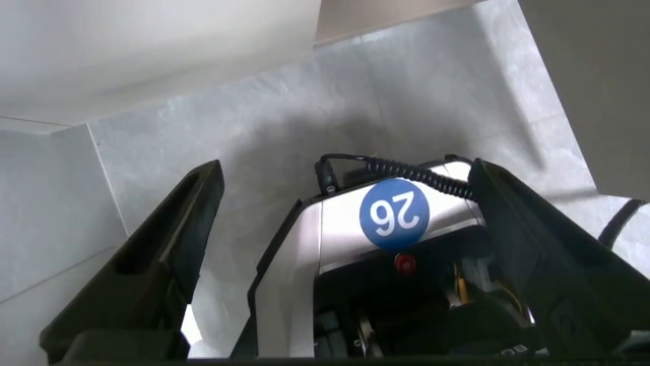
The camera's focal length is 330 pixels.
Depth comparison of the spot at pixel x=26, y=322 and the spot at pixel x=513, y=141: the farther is the spot at pixel x=513, y=141.
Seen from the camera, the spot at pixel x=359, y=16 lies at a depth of 48.3 cm.
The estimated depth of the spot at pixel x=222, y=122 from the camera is 63.0 cm.
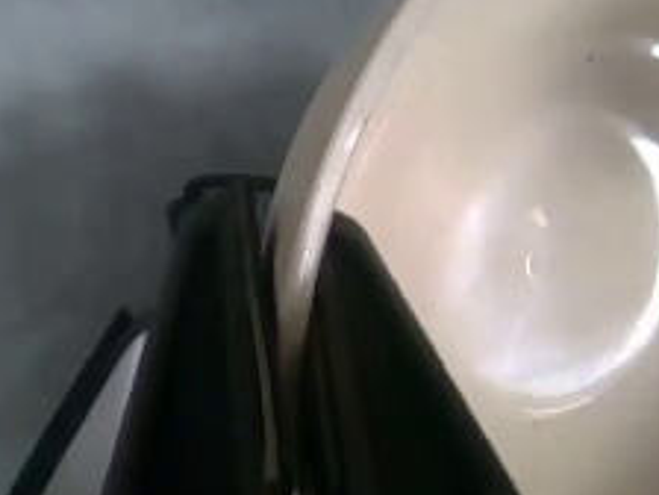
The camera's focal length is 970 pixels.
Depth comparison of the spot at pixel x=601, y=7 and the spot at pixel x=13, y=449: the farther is the spot at pixel x=13, y=449.
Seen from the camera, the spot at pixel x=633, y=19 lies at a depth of 16.2 cm.
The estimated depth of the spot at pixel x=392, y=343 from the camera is 9.3 cm.
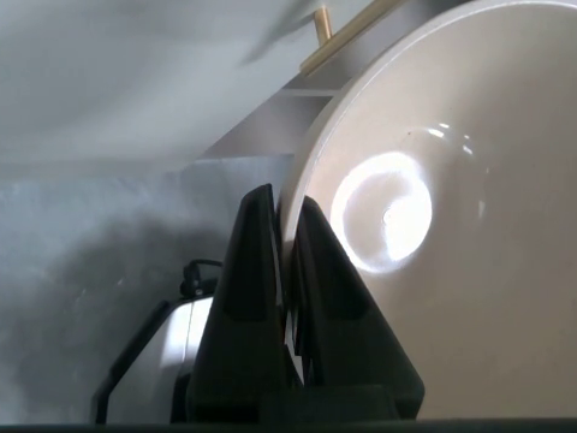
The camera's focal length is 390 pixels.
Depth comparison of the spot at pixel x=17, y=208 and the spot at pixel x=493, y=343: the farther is the spot at pixel x=17, y=208.
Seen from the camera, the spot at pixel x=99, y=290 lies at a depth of 67.4 cm.
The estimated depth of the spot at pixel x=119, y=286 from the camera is 69.4 cm.
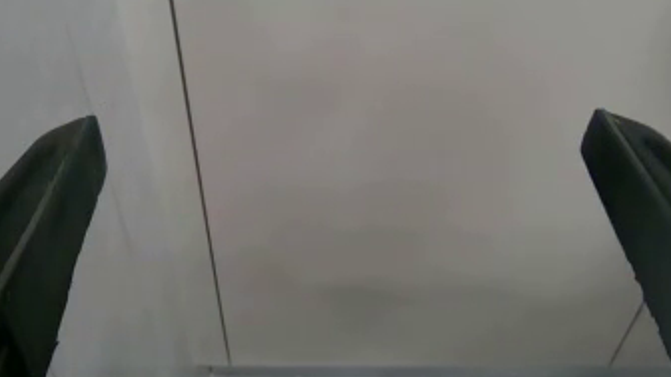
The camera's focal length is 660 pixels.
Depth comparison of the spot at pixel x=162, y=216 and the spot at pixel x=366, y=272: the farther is the spot at pixel x=366, y=272.
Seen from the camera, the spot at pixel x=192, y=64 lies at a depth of 41.8 cm.
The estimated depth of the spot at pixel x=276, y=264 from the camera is 57.3 cm.
